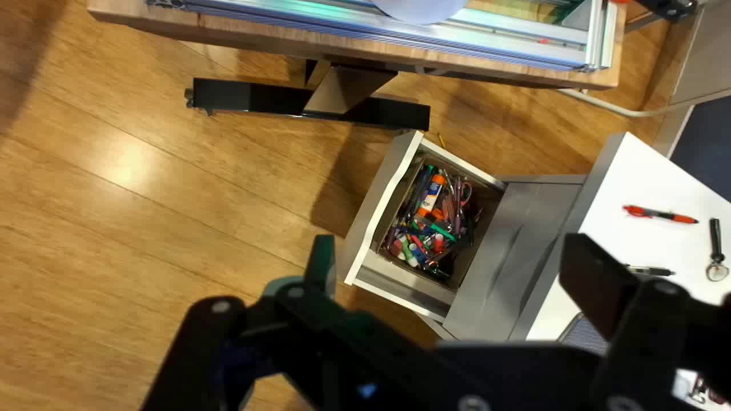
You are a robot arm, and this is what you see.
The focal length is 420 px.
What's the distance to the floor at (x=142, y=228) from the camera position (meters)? 1.194
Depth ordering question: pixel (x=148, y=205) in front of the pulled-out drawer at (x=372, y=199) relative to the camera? no
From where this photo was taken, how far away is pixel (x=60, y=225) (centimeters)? 114.9
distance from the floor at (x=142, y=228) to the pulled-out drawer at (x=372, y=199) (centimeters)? 72.1
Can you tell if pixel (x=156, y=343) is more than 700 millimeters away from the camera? yes
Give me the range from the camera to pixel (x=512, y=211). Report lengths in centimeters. 84.1
